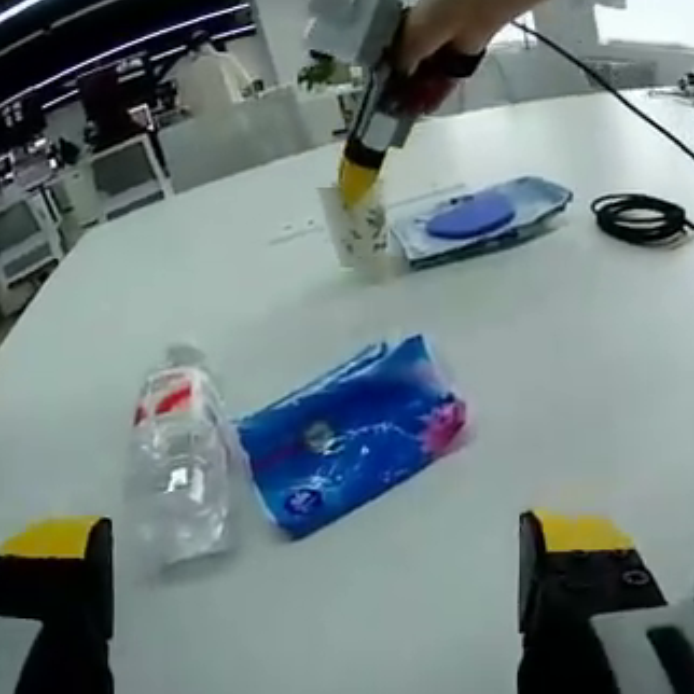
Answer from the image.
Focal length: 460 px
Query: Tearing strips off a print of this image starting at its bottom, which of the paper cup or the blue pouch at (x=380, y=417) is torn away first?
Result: the blue pouch
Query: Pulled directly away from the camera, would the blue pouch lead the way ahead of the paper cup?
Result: no
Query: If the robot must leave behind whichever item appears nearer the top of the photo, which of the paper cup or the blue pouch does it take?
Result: the blue pouch
